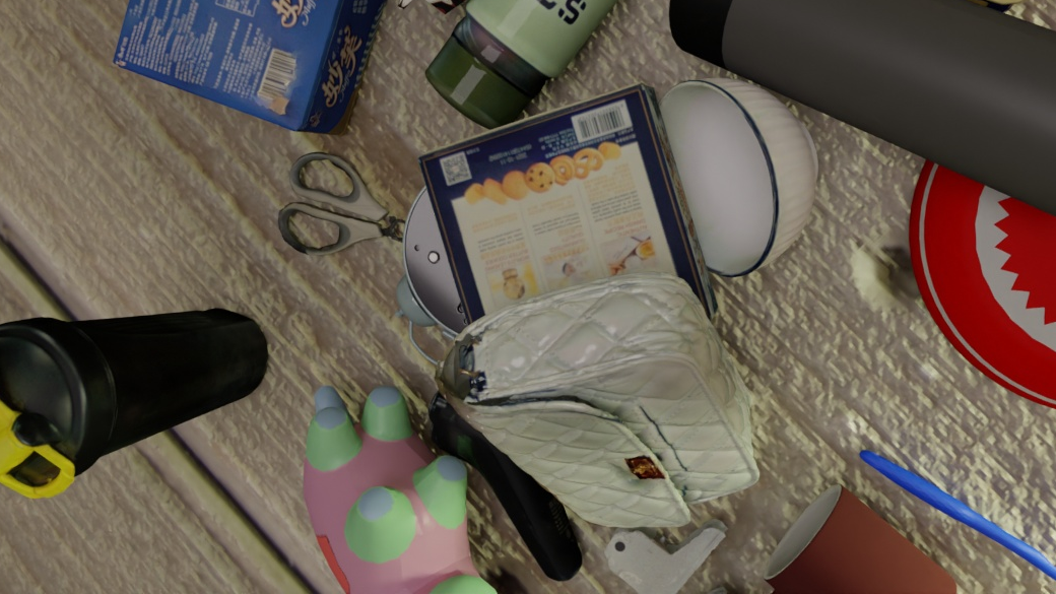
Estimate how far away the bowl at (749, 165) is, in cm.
55.4
